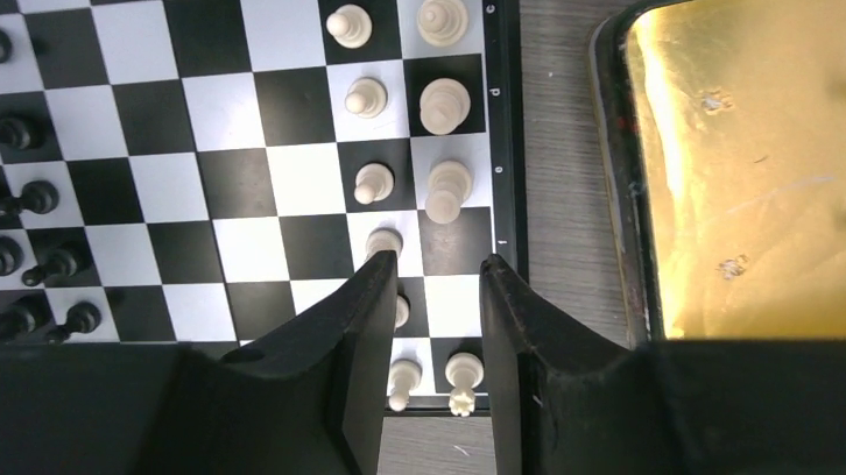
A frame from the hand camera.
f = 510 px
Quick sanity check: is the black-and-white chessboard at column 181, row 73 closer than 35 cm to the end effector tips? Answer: Yes
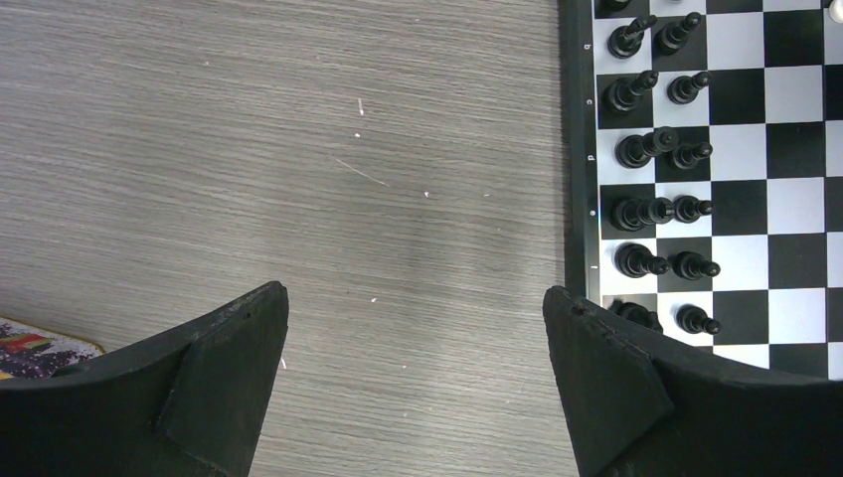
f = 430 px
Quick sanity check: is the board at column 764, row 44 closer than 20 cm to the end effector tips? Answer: No
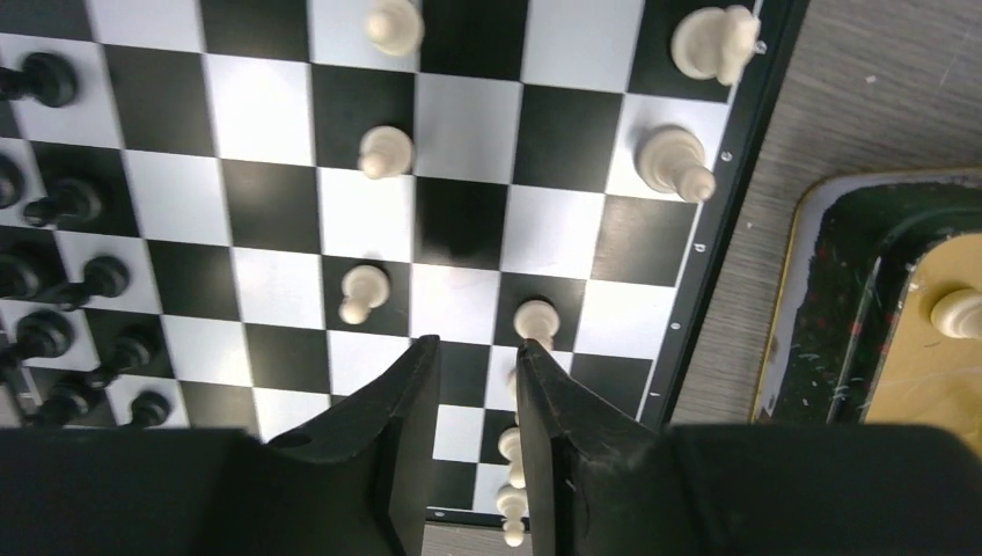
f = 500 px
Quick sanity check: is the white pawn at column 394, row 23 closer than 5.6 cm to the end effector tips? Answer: No
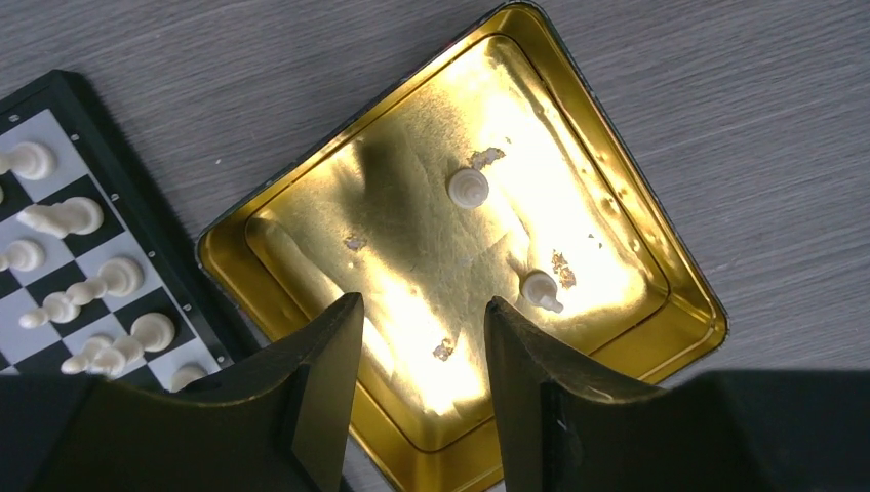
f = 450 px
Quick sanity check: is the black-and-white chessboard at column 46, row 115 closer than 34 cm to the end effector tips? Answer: Yes
